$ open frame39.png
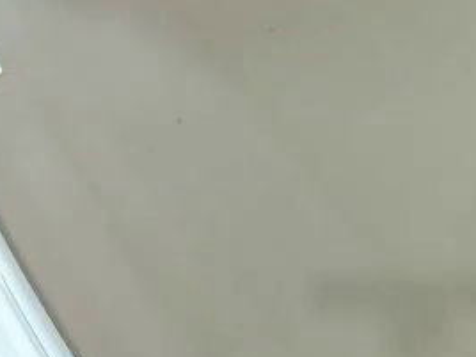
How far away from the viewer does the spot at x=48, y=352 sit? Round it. 0.27m
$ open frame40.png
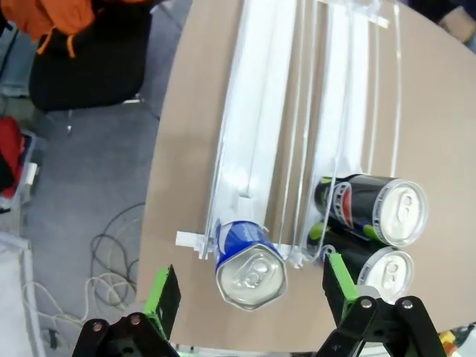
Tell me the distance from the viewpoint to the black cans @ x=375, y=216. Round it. 0.20m
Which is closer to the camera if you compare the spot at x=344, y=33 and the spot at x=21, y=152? the spot at x=344, y=33
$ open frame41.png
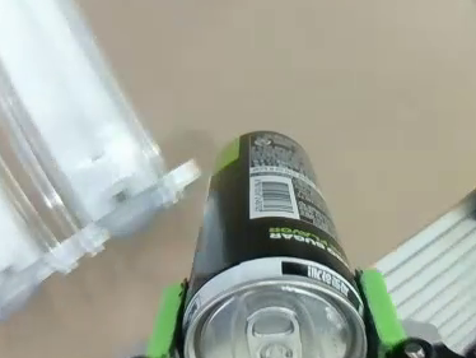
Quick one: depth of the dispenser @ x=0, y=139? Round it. 0.35m
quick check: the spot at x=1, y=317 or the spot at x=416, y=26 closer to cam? the spot at x=1, y=317
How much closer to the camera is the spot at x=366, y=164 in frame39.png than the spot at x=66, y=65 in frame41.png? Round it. 0.11m
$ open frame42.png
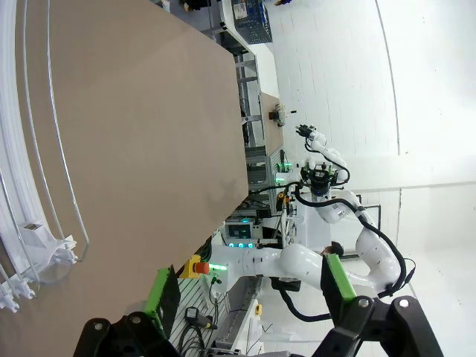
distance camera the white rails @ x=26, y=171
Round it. 0.23m
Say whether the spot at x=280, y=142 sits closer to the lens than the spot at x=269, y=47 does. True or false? true
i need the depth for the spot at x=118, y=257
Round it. 0.39m
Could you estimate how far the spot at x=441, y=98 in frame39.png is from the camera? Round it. 0.25m
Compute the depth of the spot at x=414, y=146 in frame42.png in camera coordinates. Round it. 3.90m
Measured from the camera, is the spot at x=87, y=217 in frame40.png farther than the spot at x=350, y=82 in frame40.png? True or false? true
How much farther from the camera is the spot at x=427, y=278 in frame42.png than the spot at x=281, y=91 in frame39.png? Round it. 3.15m
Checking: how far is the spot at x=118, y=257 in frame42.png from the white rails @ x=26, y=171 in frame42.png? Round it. 0.20m
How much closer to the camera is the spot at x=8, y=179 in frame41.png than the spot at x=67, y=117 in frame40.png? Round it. 0.78m
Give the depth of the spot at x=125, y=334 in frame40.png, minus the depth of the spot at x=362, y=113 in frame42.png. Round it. -4.01m
